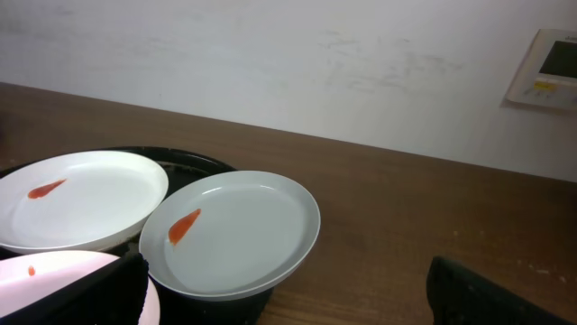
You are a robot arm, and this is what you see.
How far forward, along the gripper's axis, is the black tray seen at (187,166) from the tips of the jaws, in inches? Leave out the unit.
13.0
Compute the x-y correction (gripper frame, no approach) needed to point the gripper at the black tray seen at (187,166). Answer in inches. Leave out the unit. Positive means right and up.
-6.0, -4.8
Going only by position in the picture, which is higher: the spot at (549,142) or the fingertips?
the spot at (549,142)
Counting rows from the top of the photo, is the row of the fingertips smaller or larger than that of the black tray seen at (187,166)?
larger
